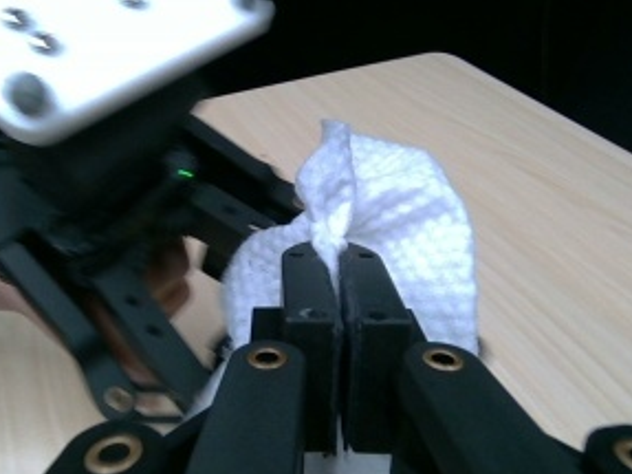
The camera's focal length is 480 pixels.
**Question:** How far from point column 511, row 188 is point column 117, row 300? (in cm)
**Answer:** ~36.4 cm

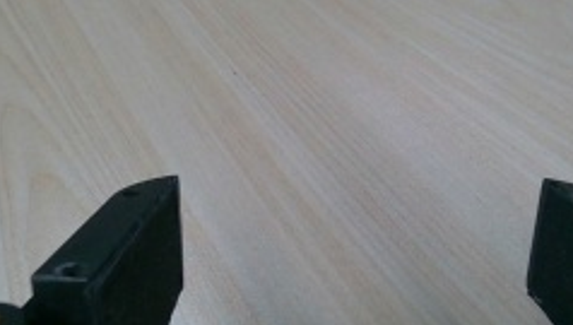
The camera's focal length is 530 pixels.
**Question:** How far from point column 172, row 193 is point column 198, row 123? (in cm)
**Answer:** ~8.9 cm

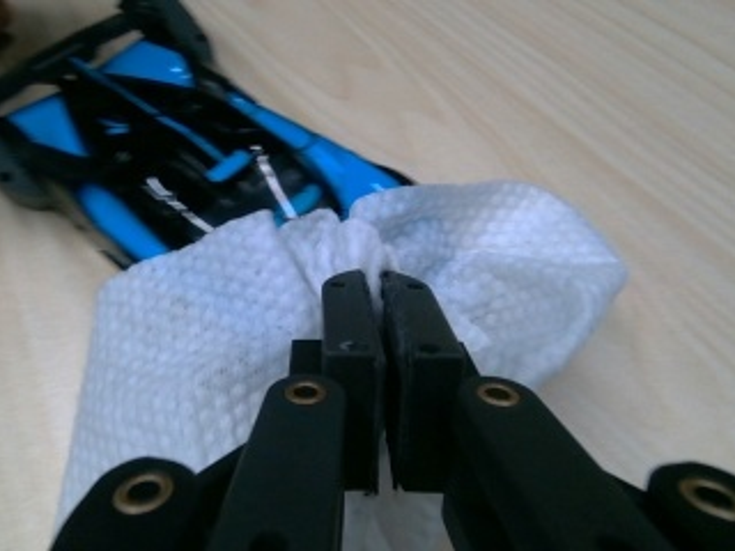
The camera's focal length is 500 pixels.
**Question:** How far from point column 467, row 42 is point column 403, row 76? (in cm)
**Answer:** ~3.5 cm

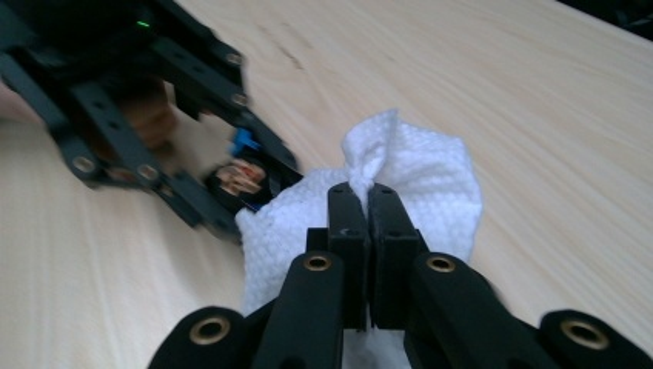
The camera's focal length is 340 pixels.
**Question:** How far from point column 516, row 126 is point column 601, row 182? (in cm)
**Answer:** ~6.5 cm

